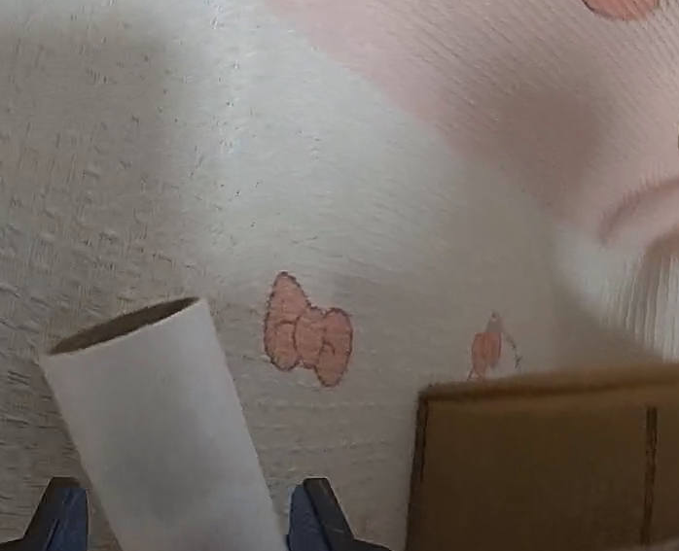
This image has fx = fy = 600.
<question>Camera distance of the cardboard box at <600, 454>?
1. 22.7 centimetres 2. 38.5 centimetres 3. 13.4 centimetres 4. 7.9 centimetres</question>
<answer>1. 22.7 centimetres</answer>
<question>Need depth of the spot at <649, 486> from the camera.
1. 33.0 centimetres 2. 52.2 centimetres 3. 82.6 centimetres 4. 20.9 centimetres</question>
<answer>4. 20.9 centimetres</answer>
<question>the depth at the spot at <458, 59>?
1. 35.5 centimetres 2. 21.0 centimetres 3. 12.4 centimetres 4. 60.0 centimetres</question>
<answer>1. 35.5 centimetres</answer>
<question>Checking: how far is the spot at <196, 231> from my camera right now?
1. 12.2 centimetres 2. 8.0 centimetres 3. 18.3 centimetres</question>
<answer>3. 18.3 centimetres</answer>
<question>Which would the camera see as farther away: the spot at <250, 254> or the spot at <403, 153>?
1. the spot at <403, 153> 2. the spot at <250, 254></question>
<answer>1. the spot at <403, 153></answer>
<question>At what distance from the camera does the spot at <502, 396> appear?
1. 4.9 centimetres 2. 15.2 centimetres 3. 26.7 centimetres 4. 8.6 centimetres</question>
<answer>3. 26.7 centimetres</answer>
<question>How far is the cardboard box at <600, 454> from the spot at <403, 153>?
1. 10.6 centimetres 2. 17.4 centimetres 3. 6.5 centimetres 4. 3.9 centimetres</question>
<answer>2. 17.4 centimetres</answer>
